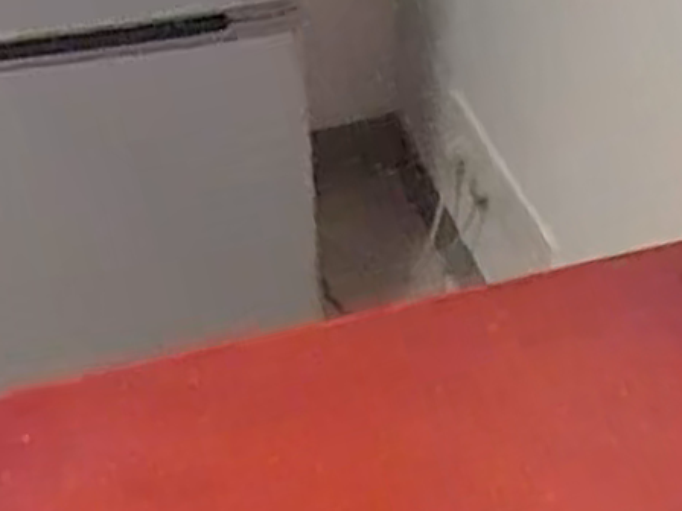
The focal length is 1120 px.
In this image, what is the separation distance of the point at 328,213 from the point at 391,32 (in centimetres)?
29.9

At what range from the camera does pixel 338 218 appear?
5.644ft

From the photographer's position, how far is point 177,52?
3.705 feet

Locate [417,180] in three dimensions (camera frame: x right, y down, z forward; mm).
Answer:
(115, -113, 1675)

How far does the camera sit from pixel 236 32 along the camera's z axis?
1.12m

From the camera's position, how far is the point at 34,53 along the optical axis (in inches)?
42.31

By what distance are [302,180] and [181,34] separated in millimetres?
309

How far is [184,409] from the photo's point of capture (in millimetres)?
635

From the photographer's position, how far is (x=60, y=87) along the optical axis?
1131 mm

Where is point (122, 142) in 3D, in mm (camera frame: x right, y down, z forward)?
(-240, -125, 1233)

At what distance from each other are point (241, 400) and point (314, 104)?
1.09m

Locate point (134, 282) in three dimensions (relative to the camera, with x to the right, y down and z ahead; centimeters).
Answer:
(-26.4, 3.4, 143.8)

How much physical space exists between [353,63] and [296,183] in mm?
340

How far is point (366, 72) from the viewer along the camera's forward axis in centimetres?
165.2

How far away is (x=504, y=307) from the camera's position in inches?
26.50

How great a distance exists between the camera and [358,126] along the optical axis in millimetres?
1711

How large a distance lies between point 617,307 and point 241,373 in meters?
0.23
